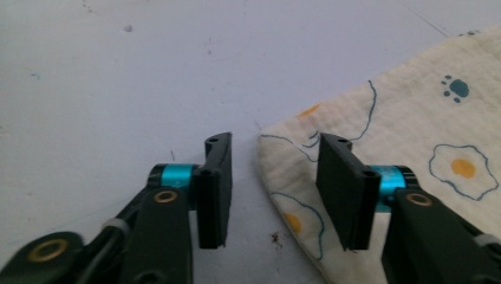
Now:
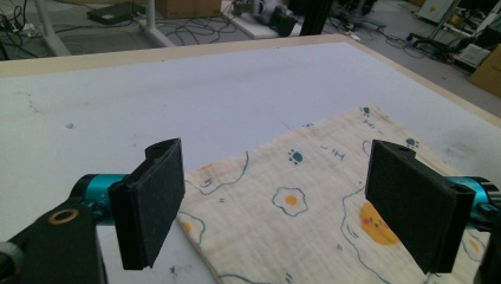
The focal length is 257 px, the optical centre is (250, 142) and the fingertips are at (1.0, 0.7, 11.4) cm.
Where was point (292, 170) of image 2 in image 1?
[453, 113]
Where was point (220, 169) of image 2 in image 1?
[332, 115]
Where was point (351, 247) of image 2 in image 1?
out of view
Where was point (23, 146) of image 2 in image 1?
[77, 53]
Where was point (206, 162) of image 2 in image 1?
[308, 103]
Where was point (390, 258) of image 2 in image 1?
out of view
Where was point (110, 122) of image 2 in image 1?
[176, 24]
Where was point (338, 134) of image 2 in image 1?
out of view
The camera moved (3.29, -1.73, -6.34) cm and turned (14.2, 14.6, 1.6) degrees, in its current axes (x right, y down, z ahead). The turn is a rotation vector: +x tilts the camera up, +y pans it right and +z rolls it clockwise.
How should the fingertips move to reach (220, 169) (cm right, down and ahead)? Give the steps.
In image 1: (332, 115)
Lens distortion: small
Without the rotation = (332, 115) rotated by (-14.2, -14.6, -1.6) degrees = (264, 178)
Parallax in x = 264 - 220 = 44 px
Pixels from centre = 264 - 250 = 14 px
Depth = (focal length × move right - pixels from centre × move ahead) / parallax = (257 × 3.29 - 14 × (-6.34)) / 44 = (845.53 - (-88.76)) / 44 = 934.29 / 44 = 21.2 cm
Right of the camera = (x - centre x) × depth / focal length = (220 - 250) × 21.2 / 257 = -2.5 cm
Down from the camera = (y - centre y) × depth / focal length = (169 - 142) × 21.2 / 257 = 2.2 cm
From the fingertips = (right, down, depth) - fingertips = (-2.5, 2.2, 21.2) - (1.0, 0.7, 11.4) = (-3.5, 1.5, 9.8) cm
Would closing now pinch that exact spot? no
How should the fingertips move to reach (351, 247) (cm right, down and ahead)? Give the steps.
In image 1: out of view, so can't triangulate
Depth ≈ 18.7 cm
Right of the camera = (x - centre x) × depth / focal length = (351 - 250) × 18.7 / 257 = 7.3 cm
Down from the camera = (y - centre y) × depth / focal length = (247 - 142) × 18.7 / 257 = 7.6 cm
From the fingertips = (right, down, depth) - fingertips = (7.3, 7.6, 18.7) - (1.0, 0.7, 11.4) = (6.3, 6.9, 7.3) cm
Would closing now pinch that exact spot? no
